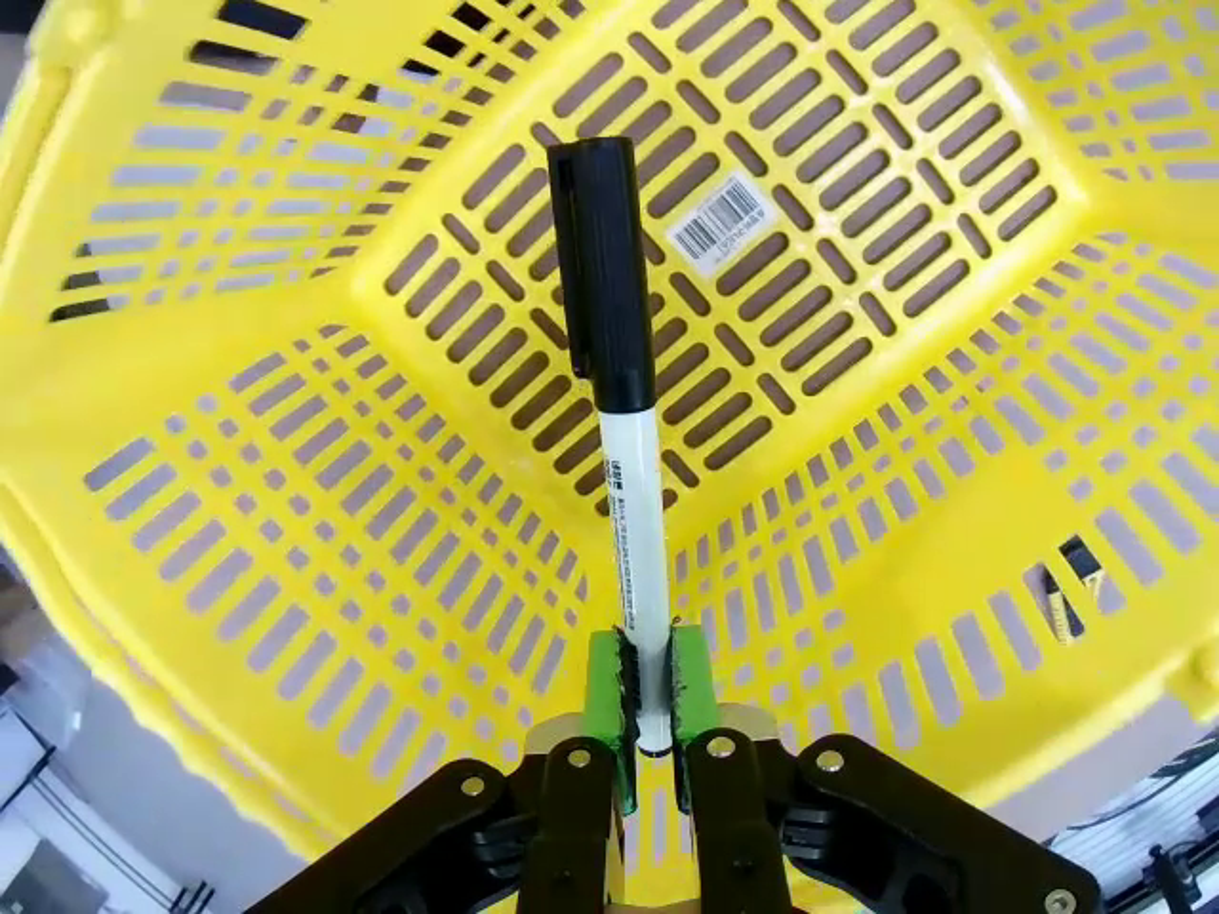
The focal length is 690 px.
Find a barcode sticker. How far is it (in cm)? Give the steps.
Position in the image: (734, 214)
Endpoints: (701, 200), (744, 249)
Size in pixels = sqrt((744 - 701)**2 + (249 - 200)**2) = 65 px
Real size ~ 2.5 cm
Depth = focal length * real size / size in pixels = 690 * 2.5 / 65 = 26.5 cm
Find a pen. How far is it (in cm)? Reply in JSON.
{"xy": [595, 189], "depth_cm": 10.6}
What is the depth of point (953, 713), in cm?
14.4
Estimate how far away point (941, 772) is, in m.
0.134
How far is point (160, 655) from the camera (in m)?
0.154
